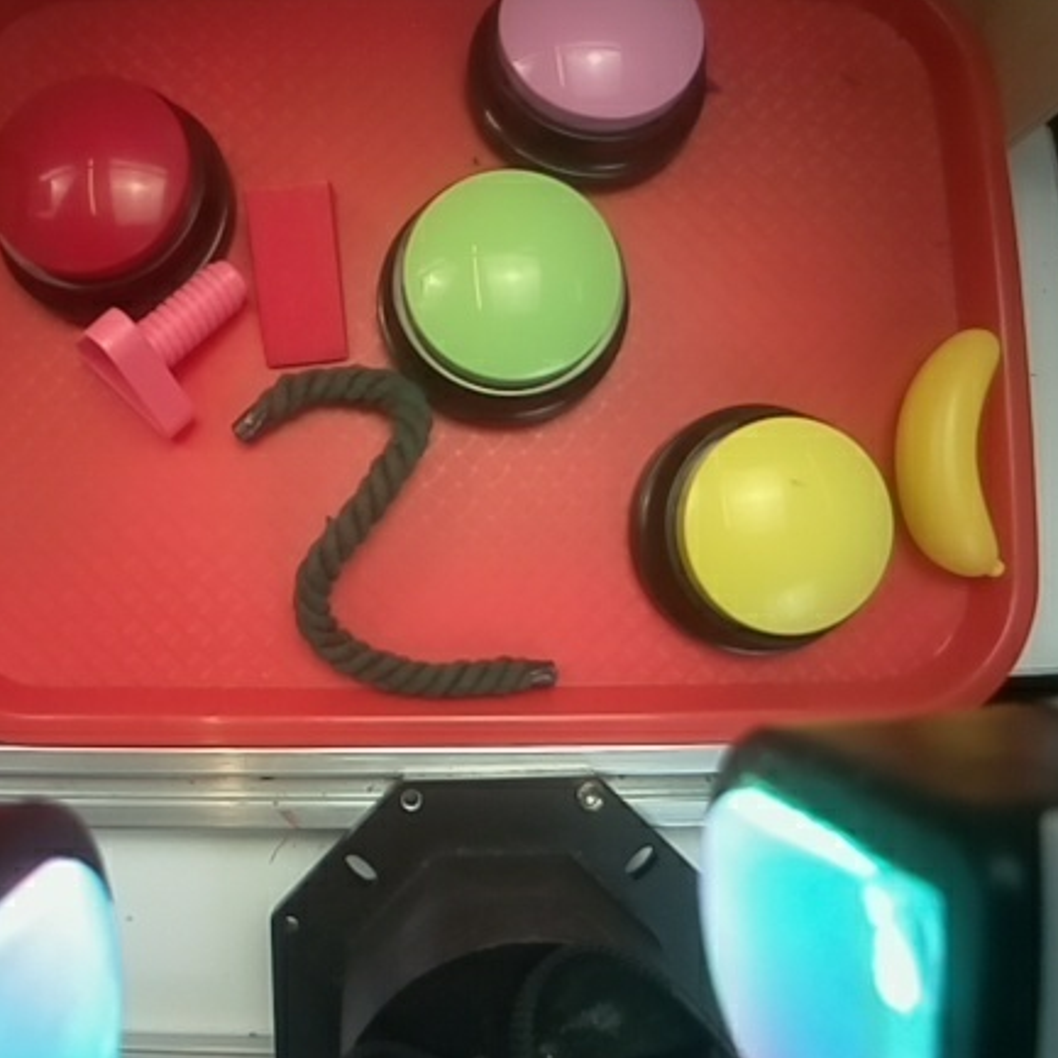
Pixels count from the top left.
Operator: A gripper sweeps horizontally across the image from the left edge to the right edge. Which does it pass first, the pale green button located at x=514, y=279 or the red block located at x=301, y=272?
Robot: the red block
Operator: Assuming x increases rightward, does the red block located at x=301, y=272 have a smaller x-coordinate than the image's centre pixel?
Robot: yes
